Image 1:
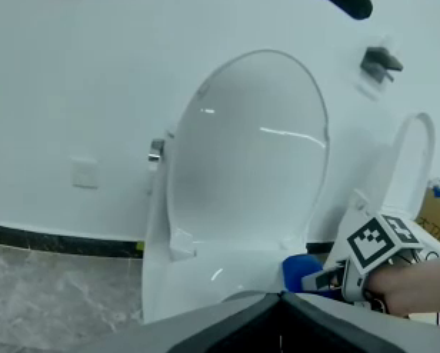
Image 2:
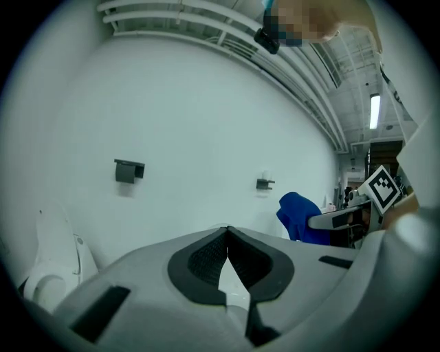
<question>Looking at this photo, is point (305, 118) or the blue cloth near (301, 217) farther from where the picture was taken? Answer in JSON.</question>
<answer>{"estimate": "point (305, 118)"}</answer>
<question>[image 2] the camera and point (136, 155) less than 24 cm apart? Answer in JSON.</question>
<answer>{"estimate": false}</answer>
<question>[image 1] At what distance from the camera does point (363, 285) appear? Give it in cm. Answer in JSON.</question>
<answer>{"estimate_cm": 21.3}</answer>
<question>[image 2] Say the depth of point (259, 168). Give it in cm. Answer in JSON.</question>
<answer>{"estimate_cm": 100.2}</answer>
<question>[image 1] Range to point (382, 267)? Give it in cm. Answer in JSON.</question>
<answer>{"estimate_cm": 20.6}</answer>
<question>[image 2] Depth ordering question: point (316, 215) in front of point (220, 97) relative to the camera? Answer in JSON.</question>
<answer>{"estimate": true}</answer>
